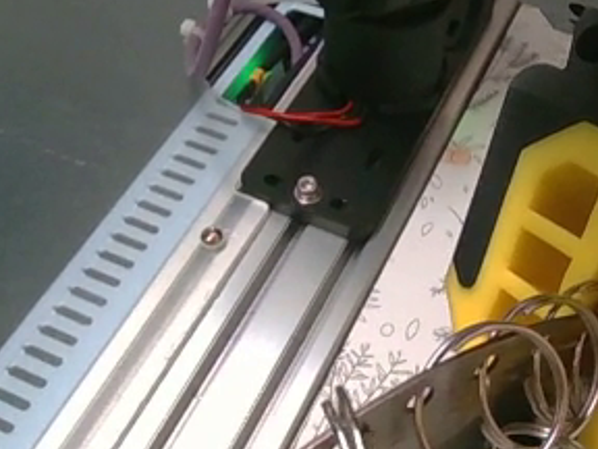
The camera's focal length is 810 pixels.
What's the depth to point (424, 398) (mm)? Approx. 109mm.
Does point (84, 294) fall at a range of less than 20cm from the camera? No.
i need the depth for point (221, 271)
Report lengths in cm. Approx. 37.6cm.
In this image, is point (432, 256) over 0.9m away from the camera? No.
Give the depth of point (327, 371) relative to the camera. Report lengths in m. Approx. 0.344m.
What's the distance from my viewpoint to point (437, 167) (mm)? Approx. 411mm.
